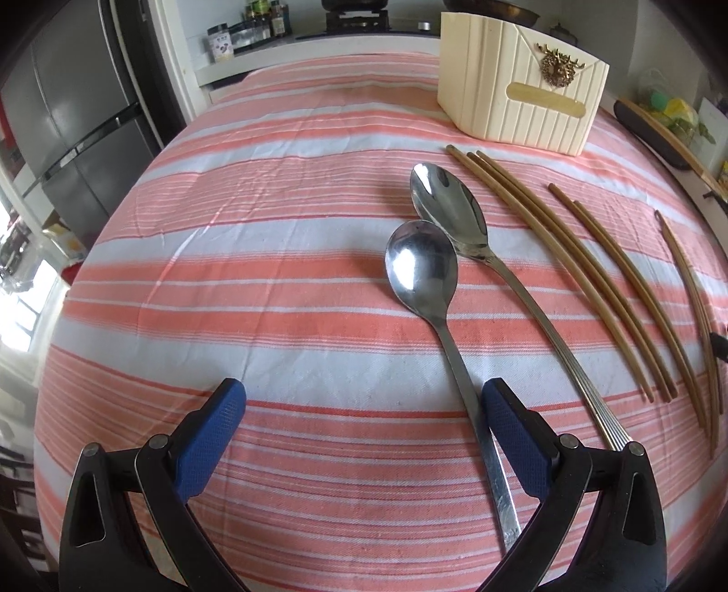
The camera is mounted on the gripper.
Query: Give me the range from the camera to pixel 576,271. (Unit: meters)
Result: 0.131
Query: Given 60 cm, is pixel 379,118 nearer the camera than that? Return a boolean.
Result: true
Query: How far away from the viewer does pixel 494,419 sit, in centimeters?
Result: 9.3
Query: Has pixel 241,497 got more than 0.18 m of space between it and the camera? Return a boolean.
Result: false
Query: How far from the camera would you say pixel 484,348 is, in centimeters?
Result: 11.8
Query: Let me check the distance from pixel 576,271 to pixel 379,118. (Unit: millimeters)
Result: 221
